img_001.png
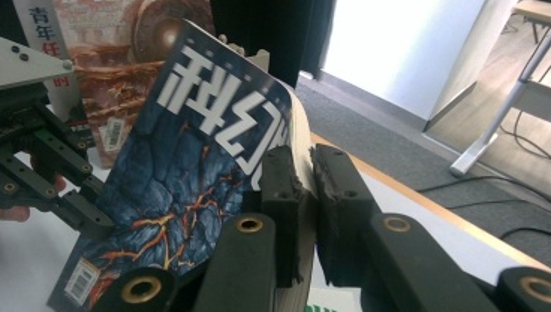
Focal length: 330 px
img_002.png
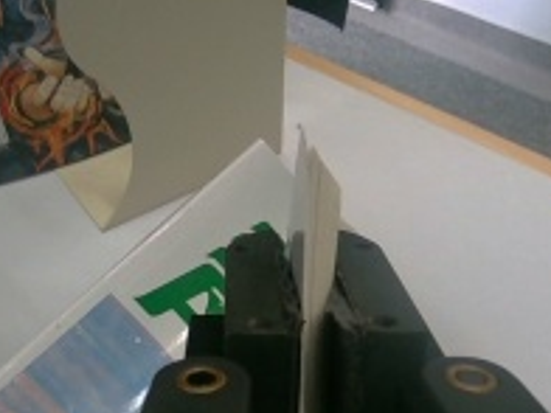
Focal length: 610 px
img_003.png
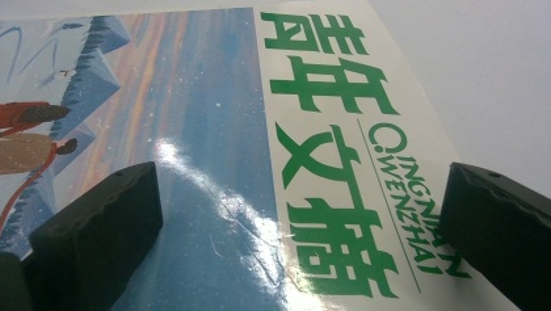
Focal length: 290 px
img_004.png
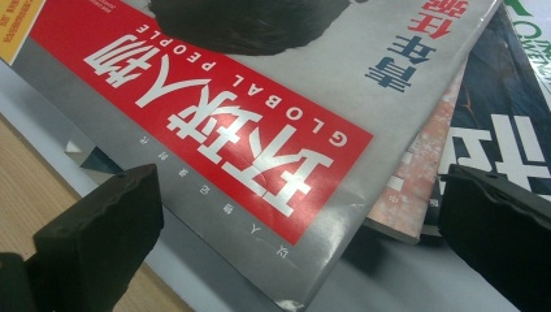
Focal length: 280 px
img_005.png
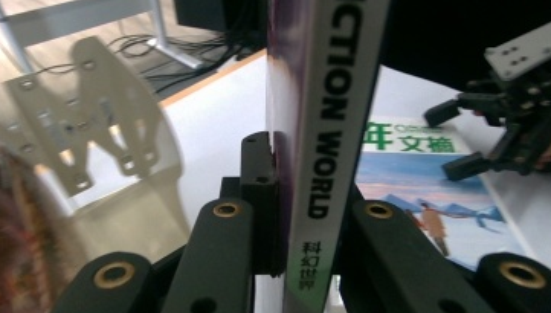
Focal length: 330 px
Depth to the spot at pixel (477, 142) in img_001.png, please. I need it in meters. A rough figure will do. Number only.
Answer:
1.7
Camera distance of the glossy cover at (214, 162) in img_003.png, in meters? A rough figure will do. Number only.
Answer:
0.1
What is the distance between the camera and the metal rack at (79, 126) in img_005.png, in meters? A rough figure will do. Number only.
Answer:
0.3
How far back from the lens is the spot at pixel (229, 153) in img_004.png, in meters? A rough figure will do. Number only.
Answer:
0.1
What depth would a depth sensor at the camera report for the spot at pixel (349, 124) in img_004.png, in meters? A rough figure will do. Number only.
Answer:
0.1
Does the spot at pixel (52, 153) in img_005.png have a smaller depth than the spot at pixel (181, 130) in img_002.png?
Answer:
yes
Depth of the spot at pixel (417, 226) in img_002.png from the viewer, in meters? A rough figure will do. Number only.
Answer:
0.4
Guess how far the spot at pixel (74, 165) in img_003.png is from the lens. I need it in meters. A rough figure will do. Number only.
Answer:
0.1
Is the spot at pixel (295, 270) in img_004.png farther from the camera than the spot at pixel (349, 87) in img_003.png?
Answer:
no
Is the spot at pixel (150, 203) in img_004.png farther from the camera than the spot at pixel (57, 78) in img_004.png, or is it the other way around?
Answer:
spot at pixel (57, 78) in img_004.png
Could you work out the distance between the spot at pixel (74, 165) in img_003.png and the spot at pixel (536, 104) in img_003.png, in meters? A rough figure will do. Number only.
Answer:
0.2
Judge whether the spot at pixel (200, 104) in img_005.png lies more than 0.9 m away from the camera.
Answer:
no
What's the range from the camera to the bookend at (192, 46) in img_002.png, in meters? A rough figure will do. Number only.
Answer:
0.3
